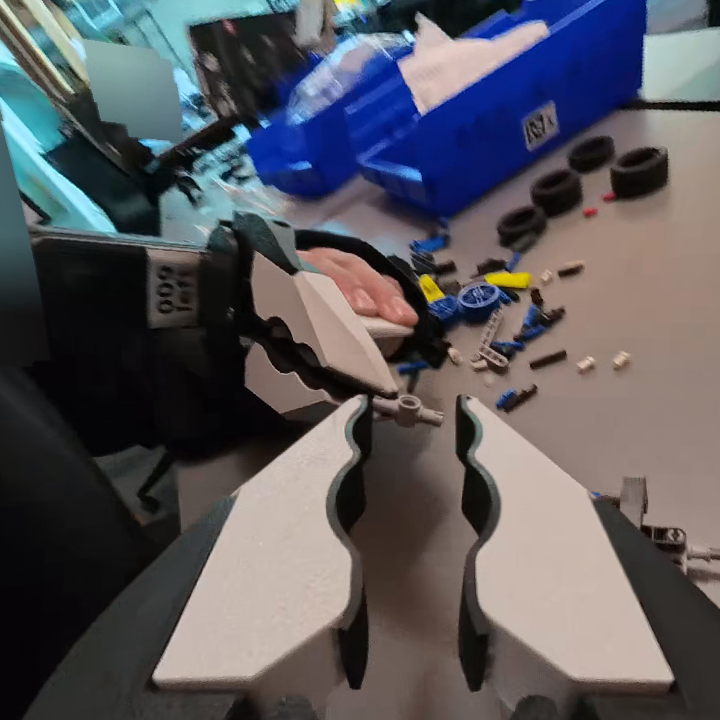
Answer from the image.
the surface at (617, 71) distance from viewpoint (m):
0.545
camera-to-surface at (111, 646) distance (m):
0.065
the surface at (167, 692)-the surface at (143, 160) closer to camera:
surface at (167, 692)
3D distance between the surface at (296, 476) and the surface at (320, 585) (m):
0.029
range to the surface at (361, 591) (m):
0.069
estimated depth of the surface at (296, 476) (m):
0.098
Distance (the surface at (143, 160), the surface at (617, 71)) (m):
3.193
the surface at (167, 692) → the surface at (111, 646) length (m):
0.012
